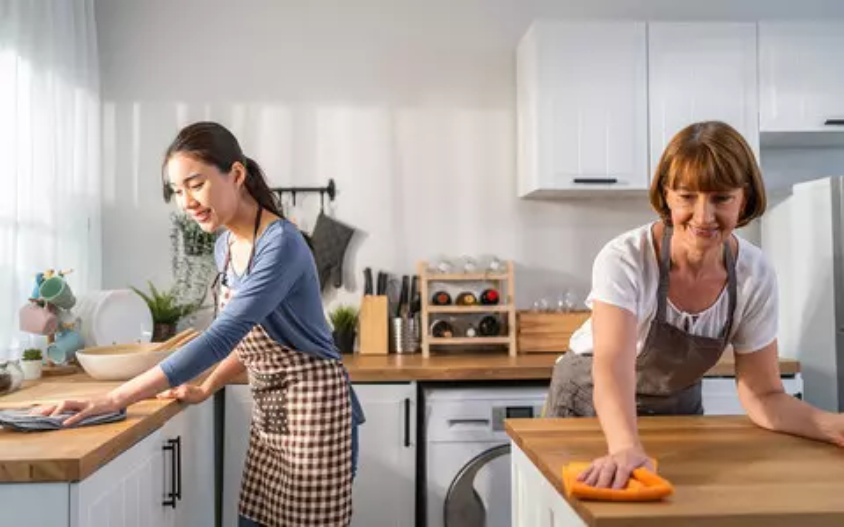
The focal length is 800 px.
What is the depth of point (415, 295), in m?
3.287
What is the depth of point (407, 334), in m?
3.174
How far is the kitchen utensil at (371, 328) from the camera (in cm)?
318.2
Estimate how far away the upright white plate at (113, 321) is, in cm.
271.7
